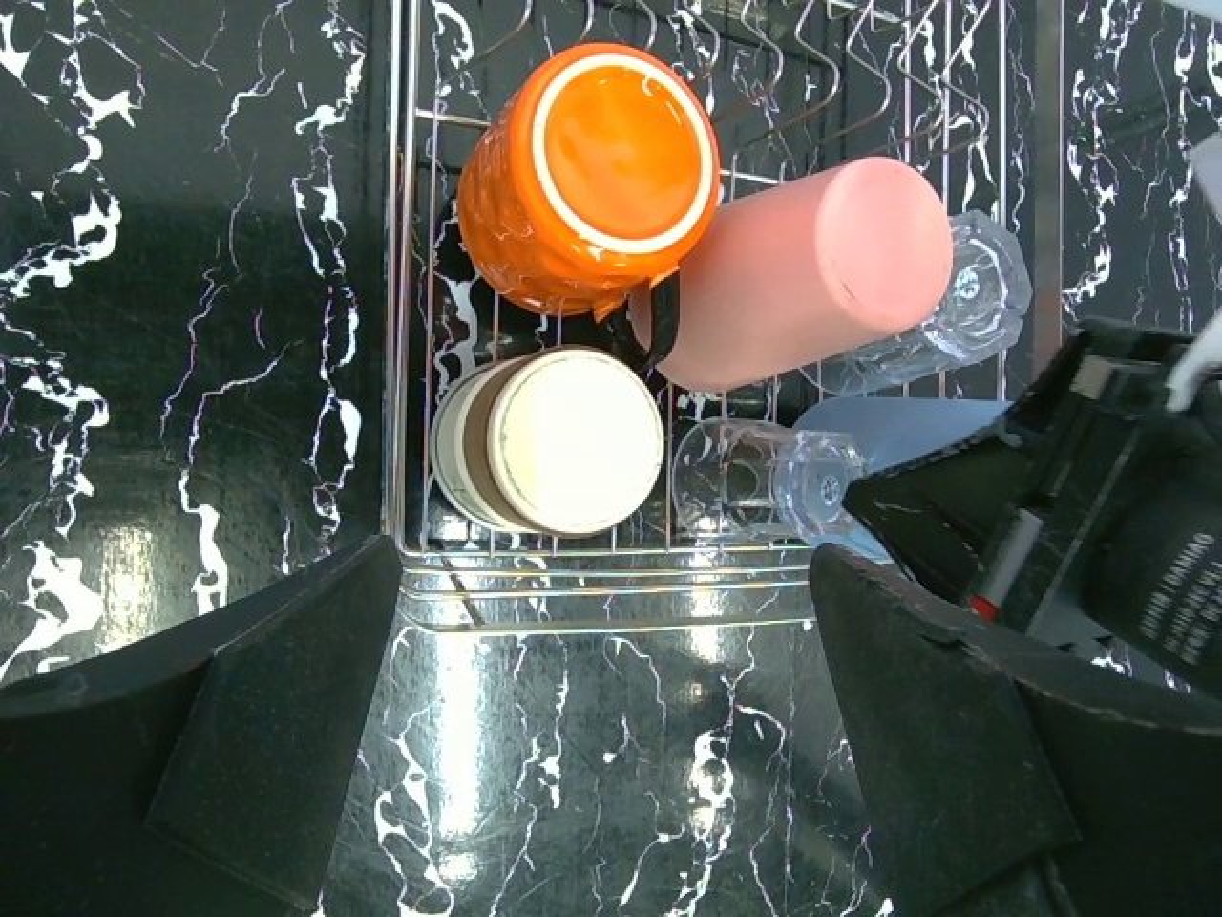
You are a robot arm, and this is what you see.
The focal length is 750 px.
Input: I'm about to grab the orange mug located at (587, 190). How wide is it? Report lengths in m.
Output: I'd estimate 0.081 meters.
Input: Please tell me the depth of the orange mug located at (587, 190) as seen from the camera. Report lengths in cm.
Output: Estimated at 26.0 centimeters.
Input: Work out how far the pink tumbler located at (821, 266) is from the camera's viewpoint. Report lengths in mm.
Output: The depth is 248 millimeters.
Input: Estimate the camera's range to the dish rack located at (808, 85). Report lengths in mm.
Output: I'd estimate 433 millimeters.
